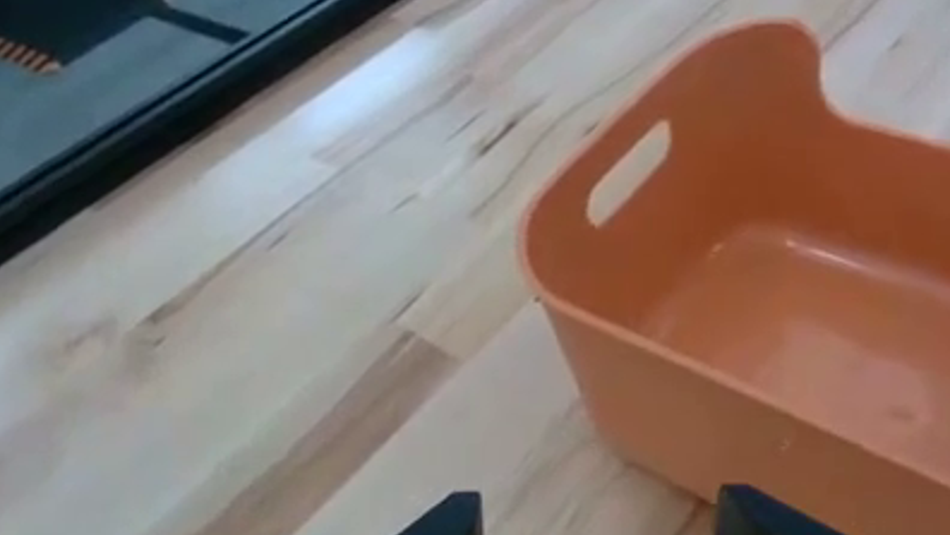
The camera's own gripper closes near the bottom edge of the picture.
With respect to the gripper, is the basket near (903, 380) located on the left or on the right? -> Right.
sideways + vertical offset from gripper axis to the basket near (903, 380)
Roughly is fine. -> Right by 0.12 m, then down by 0.03 m.
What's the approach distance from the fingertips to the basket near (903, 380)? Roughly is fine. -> 0.15 m.
